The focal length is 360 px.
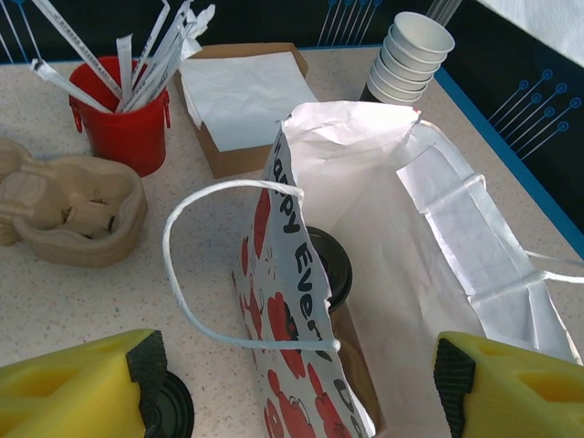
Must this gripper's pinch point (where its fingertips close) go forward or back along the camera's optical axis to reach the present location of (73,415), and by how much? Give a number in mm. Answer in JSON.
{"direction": "back", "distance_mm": 34}

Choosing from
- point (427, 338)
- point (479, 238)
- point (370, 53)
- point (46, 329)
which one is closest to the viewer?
point (479, 238)

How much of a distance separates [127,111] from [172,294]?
0.206m

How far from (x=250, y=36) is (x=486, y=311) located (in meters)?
0.623

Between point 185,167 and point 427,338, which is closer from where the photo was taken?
point 427,338

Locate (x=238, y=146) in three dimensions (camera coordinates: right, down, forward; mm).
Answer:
(-72, -97, 478)

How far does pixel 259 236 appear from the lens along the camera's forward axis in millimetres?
255

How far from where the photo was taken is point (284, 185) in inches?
7.35

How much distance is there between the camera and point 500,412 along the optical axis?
6.4cm

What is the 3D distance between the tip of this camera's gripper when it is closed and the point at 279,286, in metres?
0.124

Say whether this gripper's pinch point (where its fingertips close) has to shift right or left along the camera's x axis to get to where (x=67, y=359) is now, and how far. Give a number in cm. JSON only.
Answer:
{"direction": "left", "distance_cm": 4.7}

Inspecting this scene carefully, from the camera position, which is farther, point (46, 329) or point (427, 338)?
point (46, 329)

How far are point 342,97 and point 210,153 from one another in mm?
306

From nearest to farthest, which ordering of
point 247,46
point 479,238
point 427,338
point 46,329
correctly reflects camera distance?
1. point 479,238
2. point 427,338
3. point 46,329
4. point 247,46

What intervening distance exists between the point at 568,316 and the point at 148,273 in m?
0.605

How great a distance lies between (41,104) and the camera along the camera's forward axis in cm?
48.9

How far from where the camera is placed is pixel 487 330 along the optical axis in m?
0.231

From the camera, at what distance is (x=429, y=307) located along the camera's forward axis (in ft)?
0.916

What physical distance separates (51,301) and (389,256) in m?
0.348

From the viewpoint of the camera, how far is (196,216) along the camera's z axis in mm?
462

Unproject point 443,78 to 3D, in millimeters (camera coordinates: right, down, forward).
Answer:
(346, -320, 808)

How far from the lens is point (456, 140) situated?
27.07 inches

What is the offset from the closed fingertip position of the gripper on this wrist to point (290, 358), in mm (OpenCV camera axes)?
(-2, 55, 134)

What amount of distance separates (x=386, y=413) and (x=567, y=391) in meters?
0.330

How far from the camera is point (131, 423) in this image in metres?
0.078

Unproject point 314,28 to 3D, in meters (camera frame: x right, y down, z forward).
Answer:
(0.045, -0.380, 0.707)

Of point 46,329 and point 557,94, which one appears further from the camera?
point 557,94
